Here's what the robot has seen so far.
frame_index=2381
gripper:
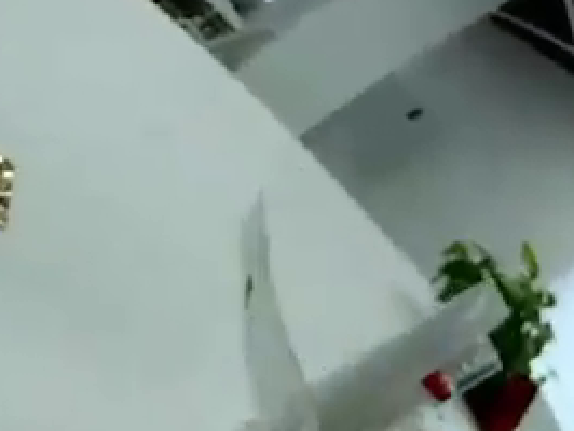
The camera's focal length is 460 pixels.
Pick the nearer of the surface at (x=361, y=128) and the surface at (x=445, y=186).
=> the surface at (x=445, y=186)
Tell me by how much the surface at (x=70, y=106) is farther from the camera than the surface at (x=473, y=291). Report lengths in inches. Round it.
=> 7 inches
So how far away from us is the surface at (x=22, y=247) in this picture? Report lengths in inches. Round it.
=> 9 inches
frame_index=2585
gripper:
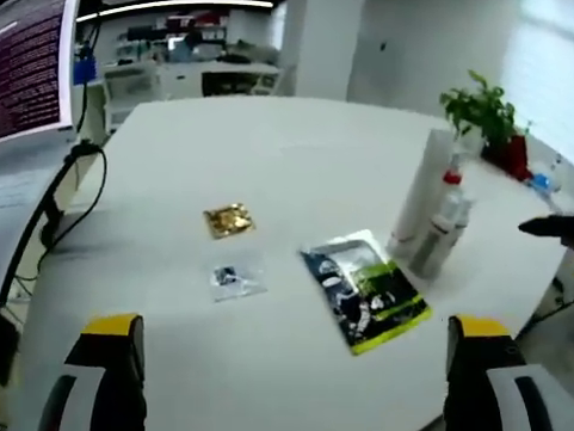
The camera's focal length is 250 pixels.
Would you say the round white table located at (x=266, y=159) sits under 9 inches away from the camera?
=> no
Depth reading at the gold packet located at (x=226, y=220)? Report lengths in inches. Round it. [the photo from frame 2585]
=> 14 inches
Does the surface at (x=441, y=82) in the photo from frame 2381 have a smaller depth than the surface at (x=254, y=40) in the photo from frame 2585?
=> yes
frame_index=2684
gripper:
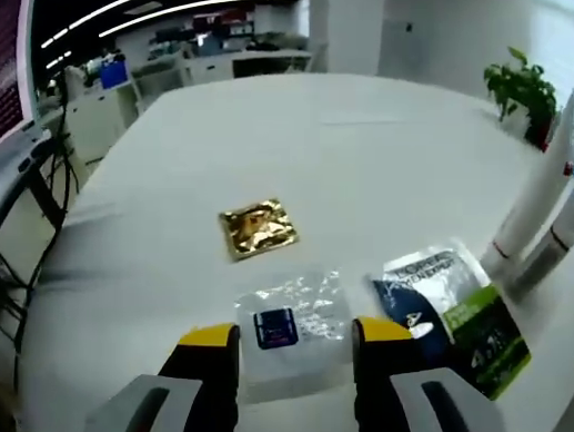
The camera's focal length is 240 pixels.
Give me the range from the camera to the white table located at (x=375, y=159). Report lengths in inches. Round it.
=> 13 inches
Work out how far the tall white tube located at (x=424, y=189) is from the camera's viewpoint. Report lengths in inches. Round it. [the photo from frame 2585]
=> 10 inches
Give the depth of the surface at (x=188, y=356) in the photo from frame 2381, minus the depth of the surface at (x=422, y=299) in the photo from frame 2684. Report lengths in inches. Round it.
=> 5 inches
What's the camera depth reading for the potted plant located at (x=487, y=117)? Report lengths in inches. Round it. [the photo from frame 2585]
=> 28 inches
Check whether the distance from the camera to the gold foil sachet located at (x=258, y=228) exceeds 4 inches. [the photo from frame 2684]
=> yes
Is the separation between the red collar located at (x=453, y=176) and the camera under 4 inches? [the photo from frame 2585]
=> no
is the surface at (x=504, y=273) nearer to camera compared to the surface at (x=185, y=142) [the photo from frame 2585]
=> yes
